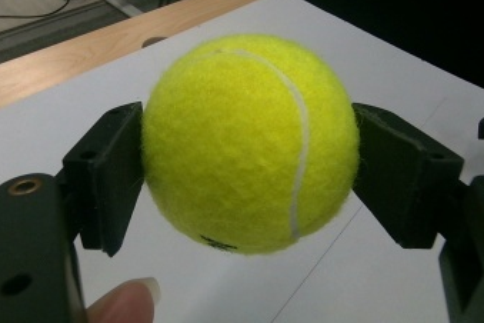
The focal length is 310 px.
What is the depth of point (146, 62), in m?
0.363
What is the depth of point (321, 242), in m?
0.241
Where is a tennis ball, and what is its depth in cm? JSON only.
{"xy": [249, 130], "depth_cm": 8.0}
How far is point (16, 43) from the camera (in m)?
1.471
